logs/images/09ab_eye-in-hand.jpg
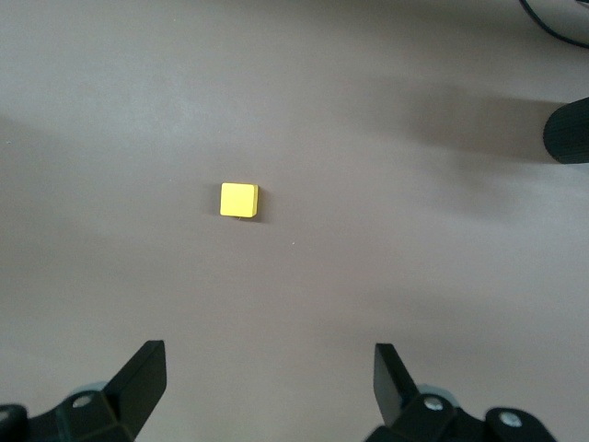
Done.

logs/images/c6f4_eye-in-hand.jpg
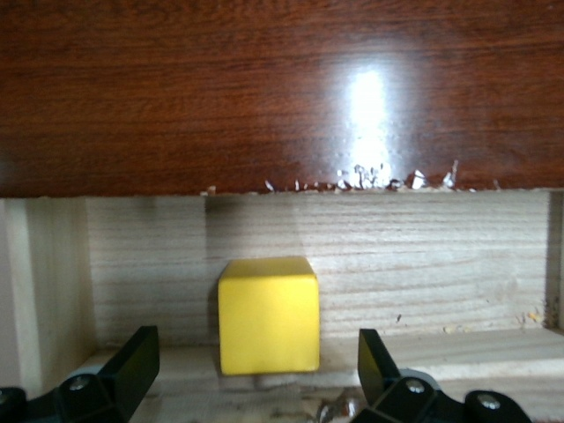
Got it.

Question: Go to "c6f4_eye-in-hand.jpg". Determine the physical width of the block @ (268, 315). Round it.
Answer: Somewhere near 0.05 m.

